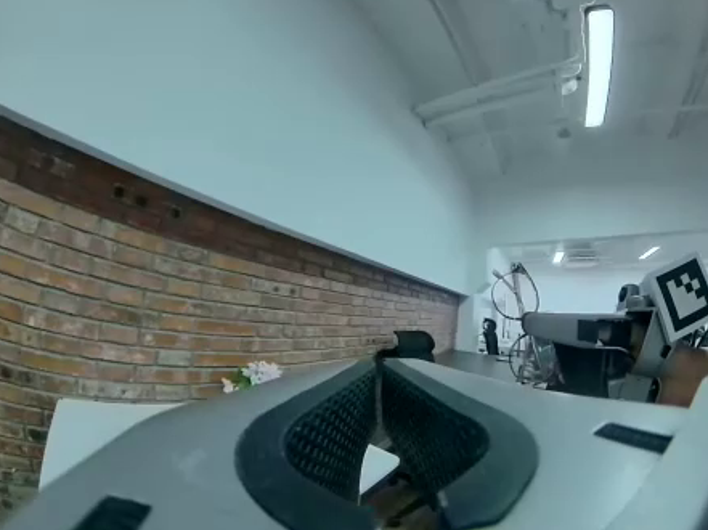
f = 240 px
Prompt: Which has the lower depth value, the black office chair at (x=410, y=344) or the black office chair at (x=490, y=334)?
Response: the black office chair at (x=410, y=344)

